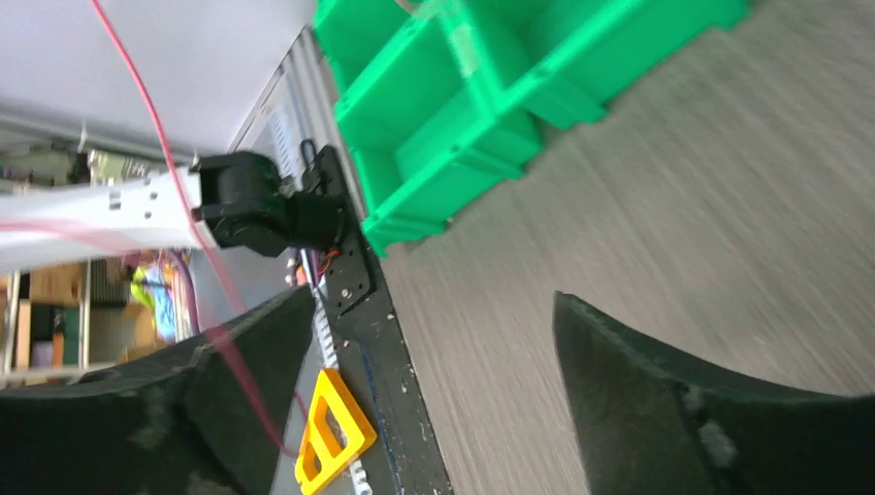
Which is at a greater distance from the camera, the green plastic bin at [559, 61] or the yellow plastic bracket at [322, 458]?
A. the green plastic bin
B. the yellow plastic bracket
B.
